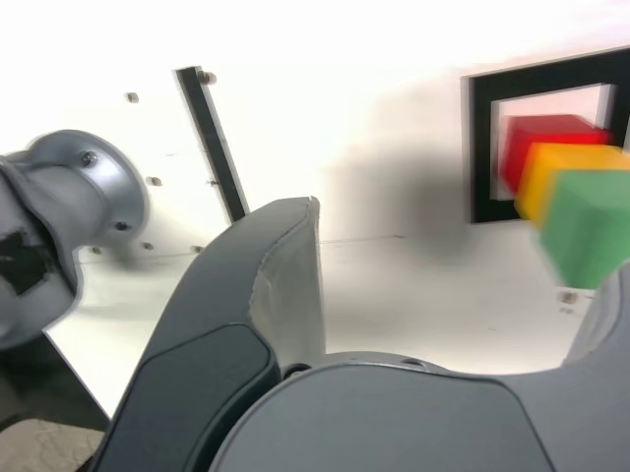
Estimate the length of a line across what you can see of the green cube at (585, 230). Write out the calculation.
True span ≈ 5.4 cm
Edge pixels: (585, 170), (585, 287)
Apparent span = 287 − 170 = 117 px
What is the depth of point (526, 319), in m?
0.325
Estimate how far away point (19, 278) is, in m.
0.240
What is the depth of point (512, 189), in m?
0.245
